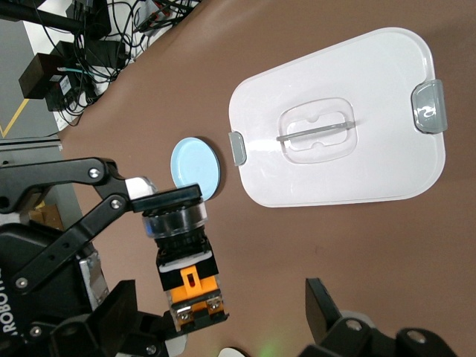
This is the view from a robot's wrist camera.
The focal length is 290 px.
**What three-part shift, in the hand's frame, reaches the switch located at x=186, y=261? Tell me briefly.**
Move the gripper 18 mm to the left, 16 mm up and 5 mm back.

